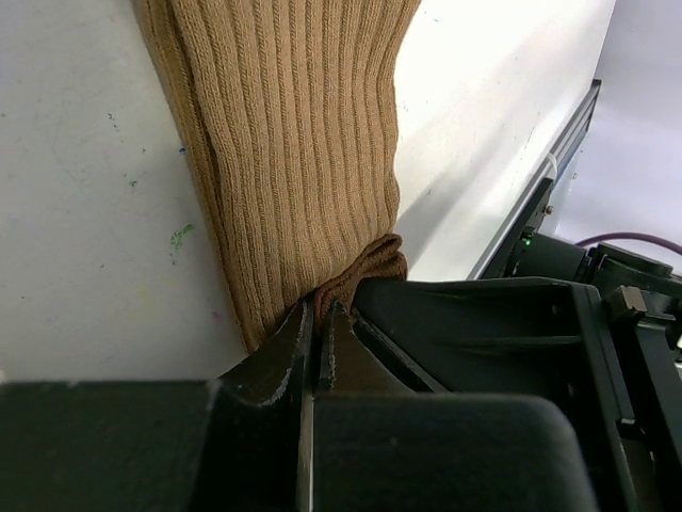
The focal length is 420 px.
(1) Distance from camera: which is greater, the spot at pixel (x=255, y=342) or the spot at pixel (x=506, y=225)?
Solution: The spot at pixel (x=506, y=225).
(2) How far into the scene is the spot at pixel (x=266, y=395), counting from the camera? Round it.
Solution: Around 3 inches.
(3) quick check: the spot at pixel (x=538, y=141) or the spot at pixel (x=424, y=325) closer to cam?
Solution: The spot at pixel (x=424, y=325).
